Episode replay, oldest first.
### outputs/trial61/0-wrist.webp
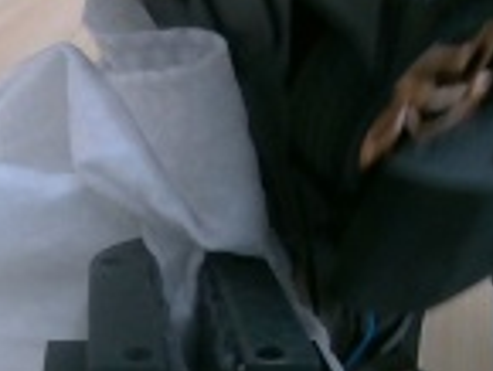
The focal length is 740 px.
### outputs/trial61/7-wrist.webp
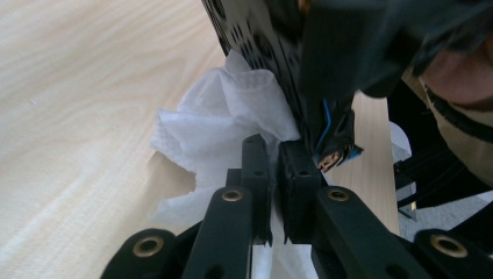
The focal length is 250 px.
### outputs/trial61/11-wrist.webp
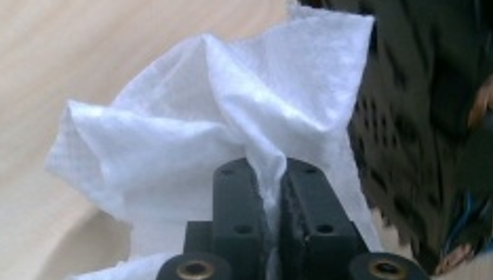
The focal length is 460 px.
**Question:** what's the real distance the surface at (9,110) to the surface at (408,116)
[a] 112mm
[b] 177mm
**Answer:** b

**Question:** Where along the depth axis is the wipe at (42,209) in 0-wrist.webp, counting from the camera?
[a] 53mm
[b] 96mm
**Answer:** b

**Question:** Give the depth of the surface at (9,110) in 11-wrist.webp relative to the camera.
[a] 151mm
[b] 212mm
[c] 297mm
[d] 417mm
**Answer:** b

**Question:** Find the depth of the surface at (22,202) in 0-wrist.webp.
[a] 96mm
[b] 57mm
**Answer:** a

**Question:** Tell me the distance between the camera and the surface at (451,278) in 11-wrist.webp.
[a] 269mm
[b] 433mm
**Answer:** a

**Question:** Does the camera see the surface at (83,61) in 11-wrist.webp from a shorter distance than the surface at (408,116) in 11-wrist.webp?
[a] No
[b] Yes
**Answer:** a

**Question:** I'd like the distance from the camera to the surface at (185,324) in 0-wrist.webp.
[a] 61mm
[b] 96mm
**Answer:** b

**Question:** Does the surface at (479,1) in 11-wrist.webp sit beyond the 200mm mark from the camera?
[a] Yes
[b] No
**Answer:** b

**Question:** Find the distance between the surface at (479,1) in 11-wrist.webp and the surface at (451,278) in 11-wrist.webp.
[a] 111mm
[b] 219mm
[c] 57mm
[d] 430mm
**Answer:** b

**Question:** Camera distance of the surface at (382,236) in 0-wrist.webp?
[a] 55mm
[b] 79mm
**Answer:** b

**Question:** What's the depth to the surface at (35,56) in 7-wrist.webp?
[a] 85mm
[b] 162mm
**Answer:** b

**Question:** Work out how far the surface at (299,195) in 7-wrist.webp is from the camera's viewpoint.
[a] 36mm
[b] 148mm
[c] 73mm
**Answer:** c

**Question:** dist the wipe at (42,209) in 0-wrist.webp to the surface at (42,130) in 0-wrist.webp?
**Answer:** 16mm.

